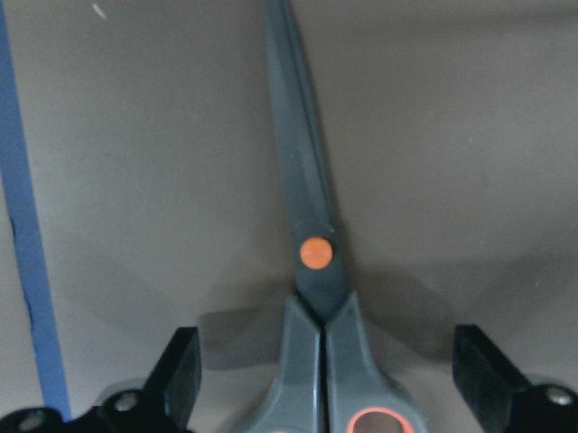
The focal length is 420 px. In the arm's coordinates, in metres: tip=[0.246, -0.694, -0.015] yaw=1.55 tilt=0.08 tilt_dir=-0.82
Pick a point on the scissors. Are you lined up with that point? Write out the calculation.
Scissors: at (328, 385)
Going straight down, the gripper lands at: (323, 367)
Error right in the picture: about 0.001 m
Error up in the picture: about 0.005 m, after correcting for the viewing angle (in raw pixels, the point is below the landing spot)
Picture right, in the arm's axes = (cos(yaw), sin(yaw)) = (cos(1.55), sin(1.55)) = (0.021, 1.000)
Picture up, in the arm's axes = (-sin(yaw), cos(yaw)) = (-1.000, 0.021)
Move = error right * picture right + error up * picture up = 0.001 * (0.021, 1.000) + 0.005 * (-1.000, 0.021) = (-0.005, 0.001) m
Goal = tip + move = (0.246, -0.694) + (-0.005, 0.001) = (0.241, -0.693) m
Distance to move = sqrt((-0.005)^2 + 0.001^2) = 0.005 m
Lined up (within 0.02 m)? 0.005 < 0.02, so yes
